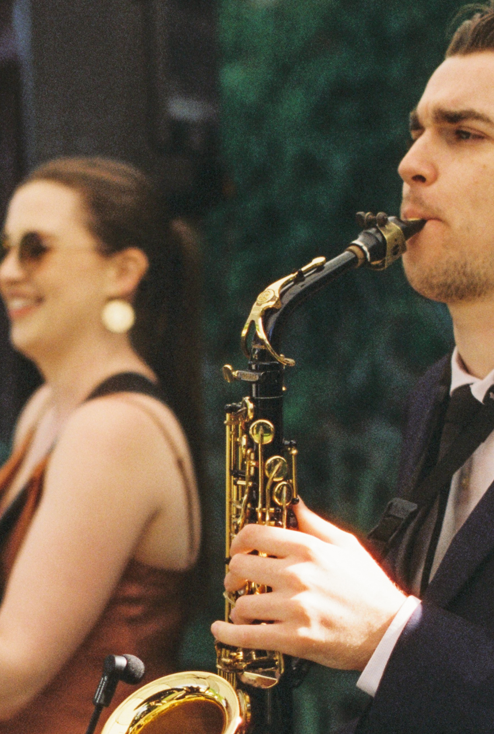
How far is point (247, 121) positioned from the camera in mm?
3704

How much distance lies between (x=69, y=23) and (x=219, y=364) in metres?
1.29

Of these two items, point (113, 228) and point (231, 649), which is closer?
point (231, 649)

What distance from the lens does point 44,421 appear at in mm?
2448

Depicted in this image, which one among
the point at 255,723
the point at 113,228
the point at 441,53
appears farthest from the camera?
the point at 441,53

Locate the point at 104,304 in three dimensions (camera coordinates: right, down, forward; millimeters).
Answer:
(-287, -124, 2366)

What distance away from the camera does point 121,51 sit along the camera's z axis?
2.79 m

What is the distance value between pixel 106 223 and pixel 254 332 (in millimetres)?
621

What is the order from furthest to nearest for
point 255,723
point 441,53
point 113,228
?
point 441,53 > point 113,228 > point 255,723

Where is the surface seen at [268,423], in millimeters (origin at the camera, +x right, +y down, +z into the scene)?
(34, 90, 1867)

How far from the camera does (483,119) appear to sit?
185 centimetres

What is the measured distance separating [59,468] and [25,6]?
125 cm

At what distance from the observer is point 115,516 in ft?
6.86

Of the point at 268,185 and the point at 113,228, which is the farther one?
the point at 268,185

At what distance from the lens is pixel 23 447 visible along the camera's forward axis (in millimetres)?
2480

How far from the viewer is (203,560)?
2326mm

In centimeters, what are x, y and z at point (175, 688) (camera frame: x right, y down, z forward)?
(-11, 51, 181)

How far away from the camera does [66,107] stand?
2.78 m

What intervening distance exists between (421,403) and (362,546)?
425mm

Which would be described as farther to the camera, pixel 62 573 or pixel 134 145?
pixel 134 145

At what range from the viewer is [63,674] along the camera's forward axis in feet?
6.88

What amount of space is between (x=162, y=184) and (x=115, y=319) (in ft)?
1.81

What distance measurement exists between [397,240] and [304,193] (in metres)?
1.79
